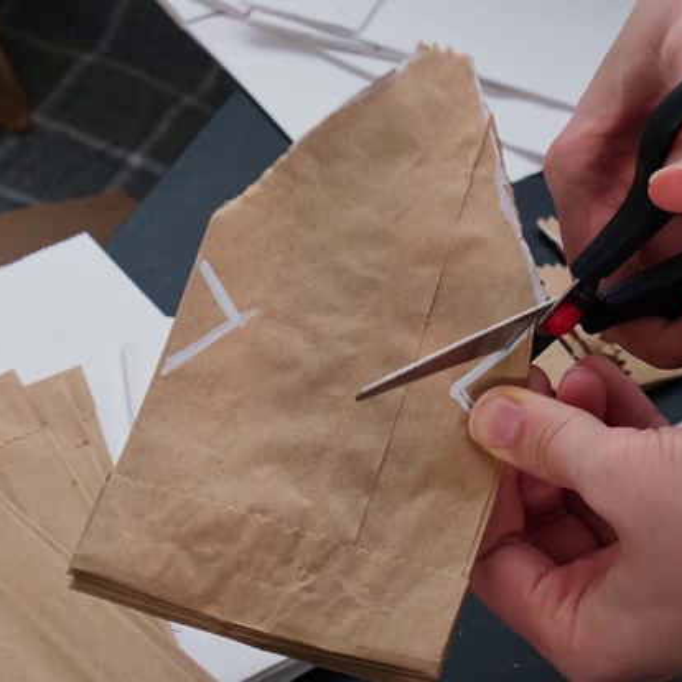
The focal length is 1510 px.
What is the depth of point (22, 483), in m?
0.589
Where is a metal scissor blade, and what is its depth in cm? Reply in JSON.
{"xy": [462, 350], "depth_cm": 47.5}
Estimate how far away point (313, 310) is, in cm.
47.3
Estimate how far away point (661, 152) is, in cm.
49.8
